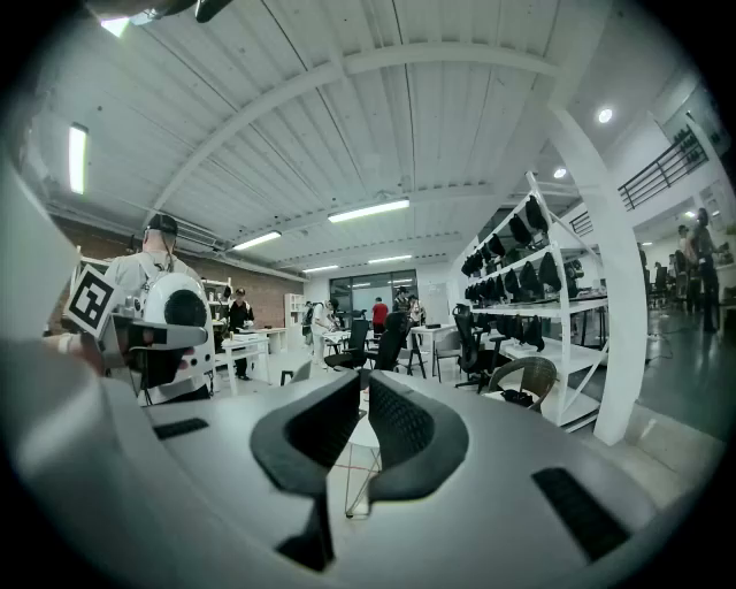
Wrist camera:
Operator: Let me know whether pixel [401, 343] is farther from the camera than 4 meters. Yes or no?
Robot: no
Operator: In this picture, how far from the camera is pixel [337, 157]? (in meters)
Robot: 1.72 meters
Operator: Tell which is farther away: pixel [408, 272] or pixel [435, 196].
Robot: pixel [408, 272]
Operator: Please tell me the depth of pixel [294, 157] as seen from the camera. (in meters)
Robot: 1.62 meters
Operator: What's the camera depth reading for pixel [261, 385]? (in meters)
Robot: 2.32 meters
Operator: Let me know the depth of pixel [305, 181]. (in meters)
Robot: 2.04 meters
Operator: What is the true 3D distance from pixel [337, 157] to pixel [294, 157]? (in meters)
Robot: 0.49 meters
